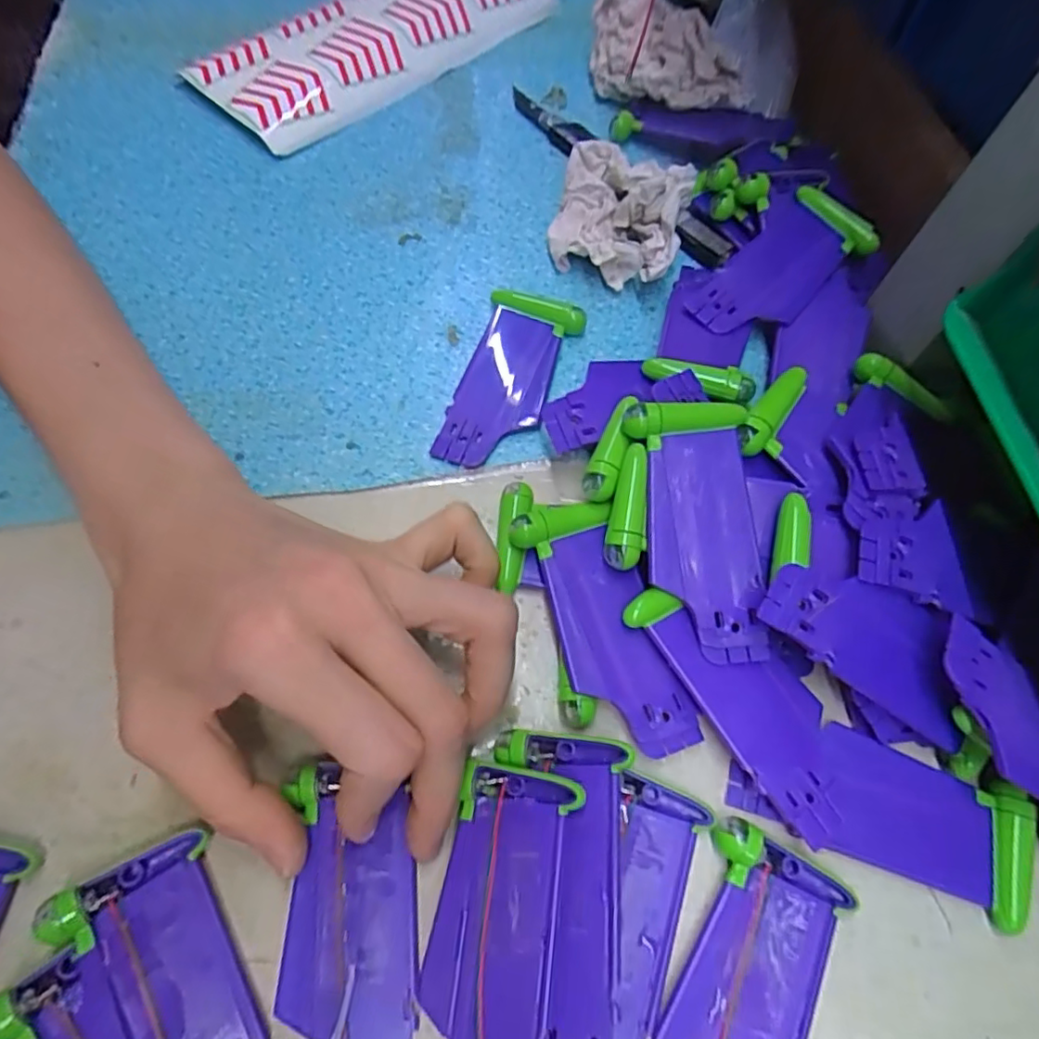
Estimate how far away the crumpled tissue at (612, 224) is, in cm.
28.0
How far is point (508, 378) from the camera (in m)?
0.255
